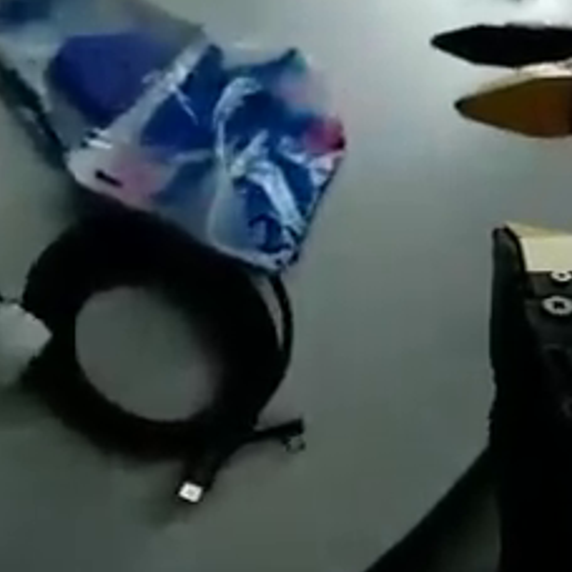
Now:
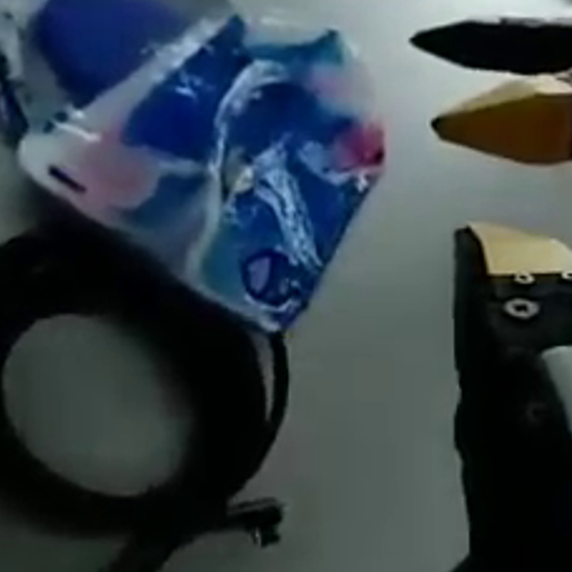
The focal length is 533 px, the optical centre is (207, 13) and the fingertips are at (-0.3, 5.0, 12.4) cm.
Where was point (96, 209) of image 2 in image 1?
[132, 197]
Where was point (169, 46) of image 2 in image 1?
[164, 74]
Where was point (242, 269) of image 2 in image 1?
[246, 230]
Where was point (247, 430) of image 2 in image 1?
[266, 357]
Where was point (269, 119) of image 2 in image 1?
[250, 120]
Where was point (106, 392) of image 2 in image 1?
[157, 335]
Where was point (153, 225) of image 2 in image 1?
[178, 203]
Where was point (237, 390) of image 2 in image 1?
[254, 324]
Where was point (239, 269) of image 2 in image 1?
[245, 230]
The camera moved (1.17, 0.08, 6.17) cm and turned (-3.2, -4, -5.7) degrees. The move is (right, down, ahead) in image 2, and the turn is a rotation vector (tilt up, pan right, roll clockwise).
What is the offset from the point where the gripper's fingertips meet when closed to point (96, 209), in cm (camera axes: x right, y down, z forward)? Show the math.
In image 1: (132, 197)
Lens distortion: noticeable, but triangulation still works here
Without the rotation = (132, 197) rotated by (3.2, 4, 5.7) degrees = (155, 157)
Parallax in x = 155 - 96 = 59 px
Pixels from centre = 155 - 207 = -52 px
Depth = (focal length × move right - pixels from centre × move ahead) / parallax = (533 × 1.17 - (-52) × 6.17) / 59 = (623.61 - (-320.84)) / 59 = 944.45 / 59 = 16.0 cm
Right of the camera ≈ -3.6 cm
Down from the camera ≈ 6.3 cm
From the fingertips = (right, down, depth) - fingertips = (-3.6, 6.3, 16.0) - (-0.3, 5.0, 12.4) = (-3.3, 1.3, 3.6) cm
Would closing now pinch that exact spot? no
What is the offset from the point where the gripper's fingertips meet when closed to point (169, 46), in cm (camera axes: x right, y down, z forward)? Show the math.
In image 1: (164, 74)
Lens distortion: small
Without the rotation = (164, 74) rotated by (3.2, 4, 5.7) degrees = (197, 41)
Parallax in x = 197 - 169 = 28 px
Pixels from centre = 197 - 207 = -10 px
Depth = (focal length × move right - pixels from centre × move ahead) / parallax = (533 × 1.17 - (-10) × 6.17) / 28 = (623.61 - (-61.7)) / 28 = 685.31 / 28 = 24.5 cm
Right of the camera = (x - centre x) × depth / focal length = (169 - 207) × 24.5 / 533 = -1.7 cm
Down from the camera = (y - centre y) × depth / focal length = (46 - 13) × 24.5 / 533 = 1.5 cm
From the fingertips = (right, down, depth) - fingertips = (-1.7, 1.5, 24.5) - (-0.3, 5.0, 12.4) = (-1.4, -3.5, 12.1) cm
Would closing now pinch that exact spot? no
